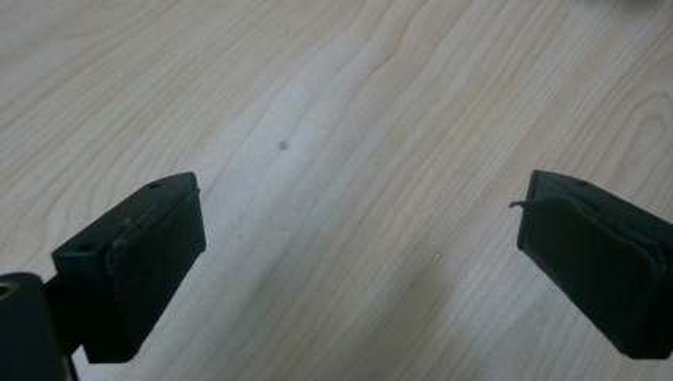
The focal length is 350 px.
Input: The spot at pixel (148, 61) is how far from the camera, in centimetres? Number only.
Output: 16.2
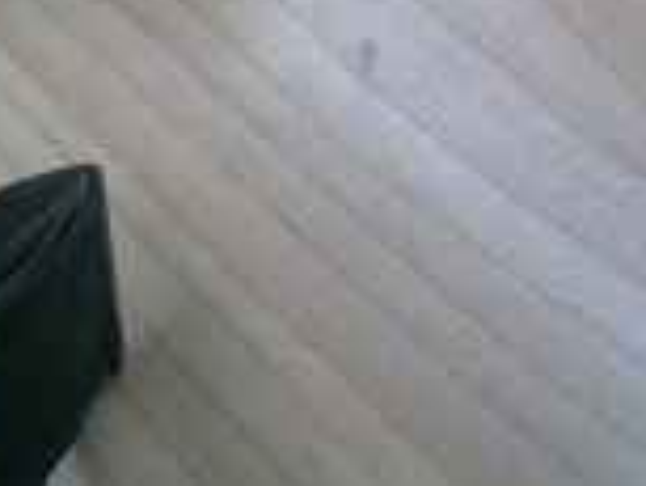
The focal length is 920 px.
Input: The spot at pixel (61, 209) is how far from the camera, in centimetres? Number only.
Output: 7.8
